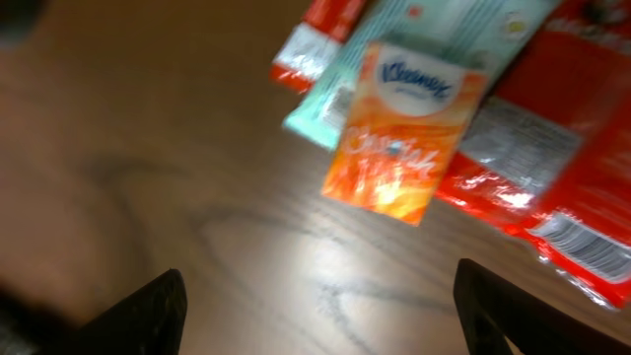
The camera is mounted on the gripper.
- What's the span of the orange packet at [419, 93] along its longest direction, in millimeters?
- My estimate is 71 mm.
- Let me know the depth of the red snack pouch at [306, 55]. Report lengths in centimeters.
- About 18.1 cm from the camera.
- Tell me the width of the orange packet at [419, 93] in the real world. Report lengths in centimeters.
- I'd put it at 4.7 cm.
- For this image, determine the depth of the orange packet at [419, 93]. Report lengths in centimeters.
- Approximately 13.1 cm.
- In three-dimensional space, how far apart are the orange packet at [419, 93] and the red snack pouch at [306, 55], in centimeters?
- Looks like 7.6 cm.
